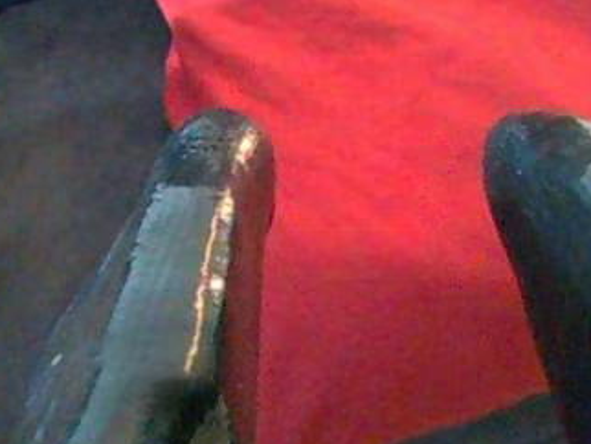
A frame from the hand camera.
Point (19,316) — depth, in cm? 43.7 cm
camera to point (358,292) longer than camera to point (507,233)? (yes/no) yes
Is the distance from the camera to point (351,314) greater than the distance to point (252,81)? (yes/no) no
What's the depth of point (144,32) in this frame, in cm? 57.9 cm
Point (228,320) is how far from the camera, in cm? 6.3 cm
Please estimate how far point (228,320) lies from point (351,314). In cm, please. 26.6 cm
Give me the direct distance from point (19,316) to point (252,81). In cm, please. 19.3 cm
